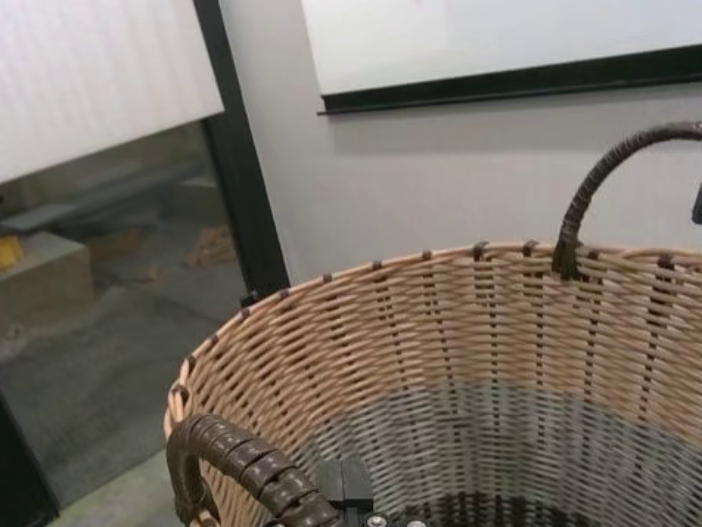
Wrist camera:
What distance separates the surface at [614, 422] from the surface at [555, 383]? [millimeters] 38
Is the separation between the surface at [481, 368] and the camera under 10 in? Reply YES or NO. NO.
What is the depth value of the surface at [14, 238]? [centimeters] 152.2
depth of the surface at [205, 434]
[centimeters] 11.5
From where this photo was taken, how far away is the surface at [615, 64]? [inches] 42.9
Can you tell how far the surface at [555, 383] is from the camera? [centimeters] 33.9
